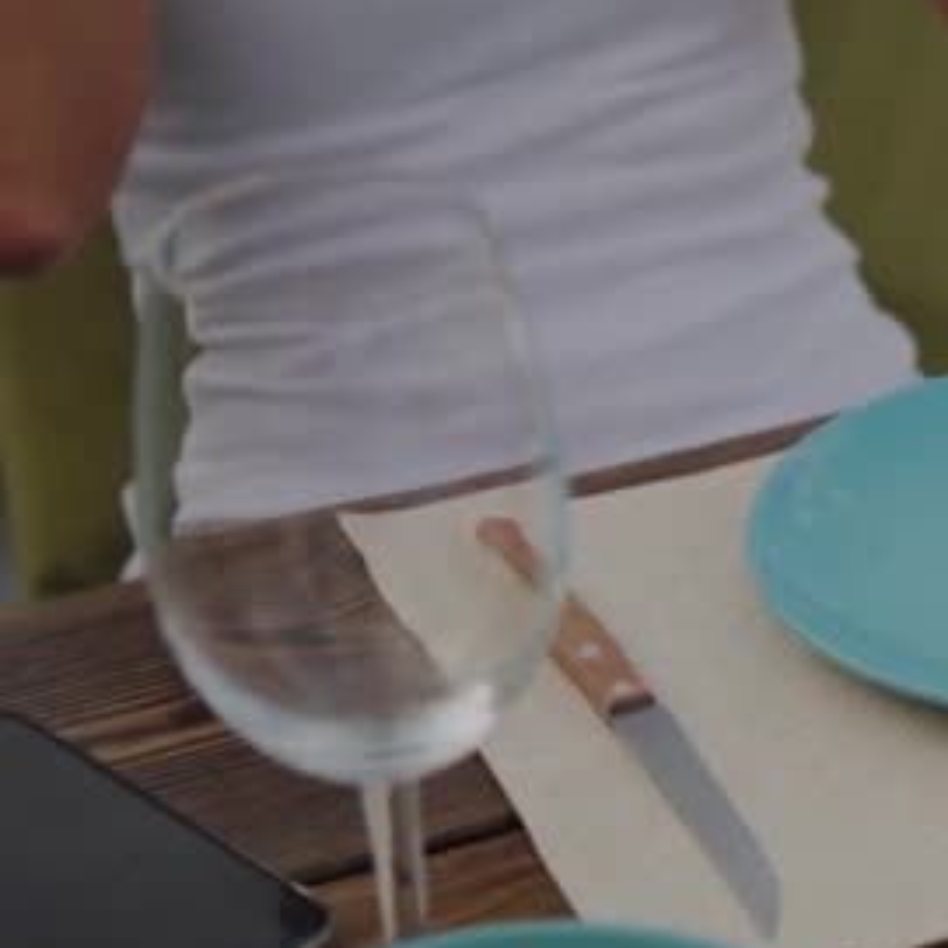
> Identify whichever of the surface at (29, 201) and the surface at (606, 795) lies farther from the camera.
The surface at (29, 201).
> Say the depth of the knife. Roughly is fine.
It's about 4 ft away.
> Depth to the wine glass, please. Roughly is fine.
Its depth is about 4 ft.
> From the camera, how far is the surface at (781, 879)? Roughly is fine.
The depth is 4 ft.
> Tell me the distance from the camera to the surface at (851, 526). Roughly is fine.
Depth: 5 ft.
